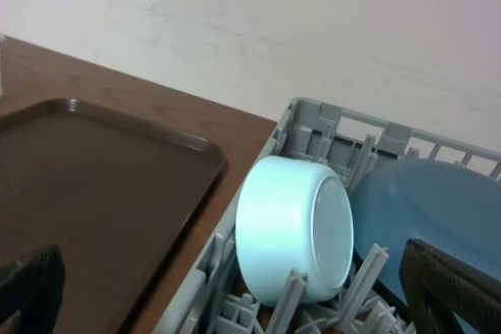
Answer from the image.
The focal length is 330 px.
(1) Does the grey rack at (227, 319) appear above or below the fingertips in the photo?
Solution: below
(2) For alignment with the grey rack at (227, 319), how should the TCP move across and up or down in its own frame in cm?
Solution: left by 0.4, down by 16.1
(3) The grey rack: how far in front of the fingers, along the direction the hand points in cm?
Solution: 11.0
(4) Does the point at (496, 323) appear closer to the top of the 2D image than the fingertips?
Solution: no
